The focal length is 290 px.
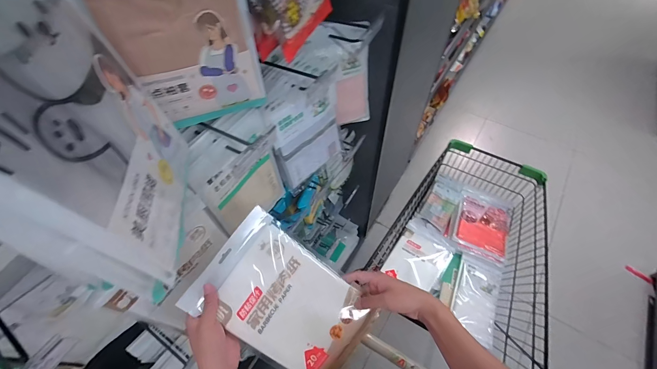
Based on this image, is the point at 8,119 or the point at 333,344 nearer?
the point at 8,119

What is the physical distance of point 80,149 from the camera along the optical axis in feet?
0.764

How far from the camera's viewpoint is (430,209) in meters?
1.234

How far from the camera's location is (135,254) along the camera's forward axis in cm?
26.7

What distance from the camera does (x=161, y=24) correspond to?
1.171 feet

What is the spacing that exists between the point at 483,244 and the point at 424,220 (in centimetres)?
23.6

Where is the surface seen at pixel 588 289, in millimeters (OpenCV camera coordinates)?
(1372, 558, 1549)

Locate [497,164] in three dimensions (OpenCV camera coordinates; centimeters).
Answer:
(66.1, -8.0, 114.9)

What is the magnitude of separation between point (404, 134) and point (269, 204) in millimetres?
1164

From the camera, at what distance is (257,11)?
1.308ft

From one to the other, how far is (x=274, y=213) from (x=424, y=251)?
2.099ft

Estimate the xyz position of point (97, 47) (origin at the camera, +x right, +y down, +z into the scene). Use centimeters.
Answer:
(-22.5, -13.3, 28.5)

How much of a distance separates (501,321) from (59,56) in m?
1.214

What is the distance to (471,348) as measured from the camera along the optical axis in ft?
1.523

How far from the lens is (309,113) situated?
645mm

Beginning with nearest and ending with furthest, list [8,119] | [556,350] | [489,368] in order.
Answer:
1. [8,119]
2. [489,368]
3. [556,350]

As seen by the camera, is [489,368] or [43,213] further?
[489,368]

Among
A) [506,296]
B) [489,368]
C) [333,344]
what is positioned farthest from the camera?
[506,296]

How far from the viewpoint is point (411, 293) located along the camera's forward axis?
20.56 inches

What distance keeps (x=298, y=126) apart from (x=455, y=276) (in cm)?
84.5

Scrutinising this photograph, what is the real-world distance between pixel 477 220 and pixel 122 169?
125.6 centimetres

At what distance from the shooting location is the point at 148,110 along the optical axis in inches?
13.73

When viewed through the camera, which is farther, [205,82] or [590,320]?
[590,320]
